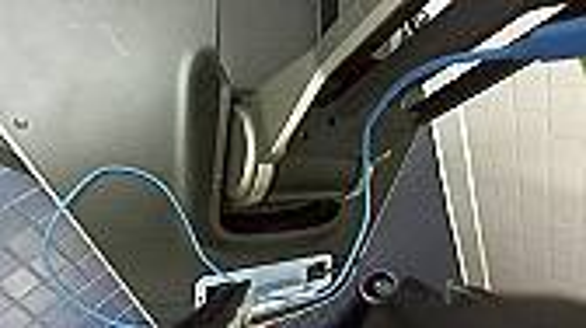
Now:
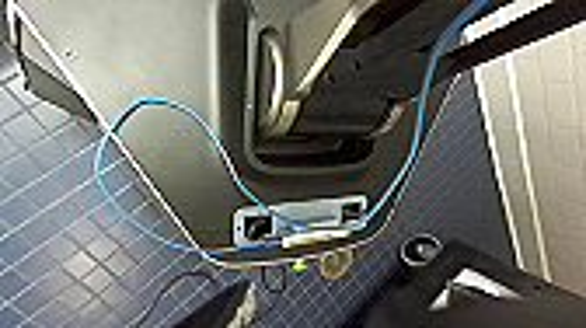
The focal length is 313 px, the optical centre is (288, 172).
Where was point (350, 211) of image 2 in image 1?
[315, 270]
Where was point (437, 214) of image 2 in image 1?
[394, 249]
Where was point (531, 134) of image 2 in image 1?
[478, 173]
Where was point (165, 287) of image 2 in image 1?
out of view
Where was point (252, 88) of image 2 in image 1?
[221, 158]
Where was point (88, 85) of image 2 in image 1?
[38, 156]
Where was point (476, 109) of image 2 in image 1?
[431, 150]
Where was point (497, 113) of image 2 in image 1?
[449, 155]
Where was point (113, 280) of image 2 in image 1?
out of view
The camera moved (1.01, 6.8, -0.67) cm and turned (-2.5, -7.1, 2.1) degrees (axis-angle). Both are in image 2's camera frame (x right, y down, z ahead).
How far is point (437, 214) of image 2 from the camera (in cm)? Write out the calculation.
Same point in image 1: (394, 249)
Lens distortion: small
Corrected for the turn = (394, 249) rotated by (2.5, 7.1, -2.1) degrees = (441, 233)
Parallax in y = 233 - 214 = 19 px
Pixels from centre = 233 - 172 = 61 px
Depth = (focal length × move down - pixels from centre × move ahead) / parallax = (313 × 6.8 - 61 × (-0.67)) / 19 = (2128.4 - (-40.87)) / 19 = 2169.27 / 19 = 114.2 cm
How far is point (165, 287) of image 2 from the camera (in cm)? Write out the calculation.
Same point in image 1: out of view, so can't triangulate
Depth ≈ 72.6 cm
